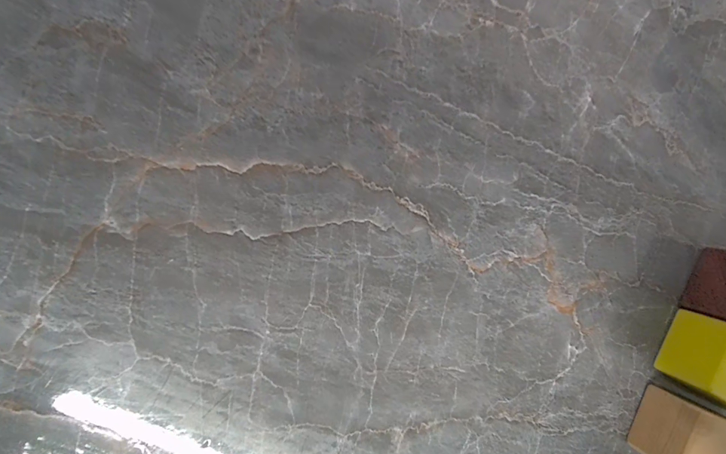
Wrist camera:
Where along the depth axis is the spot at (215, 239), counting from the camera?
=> It's 17.1 centimeters away.
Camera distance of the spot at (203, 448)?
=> 17.7 centimeters.
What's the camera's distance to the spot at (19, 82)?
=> Depth: 14.8 centimeters.
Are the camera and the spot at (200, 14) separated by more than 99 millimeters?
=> yep
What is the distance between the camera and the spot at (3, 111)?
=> The spot at (3, 111) sits about 14.8 centimeters away.
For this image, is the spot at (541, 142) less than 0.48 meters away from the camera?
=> yep
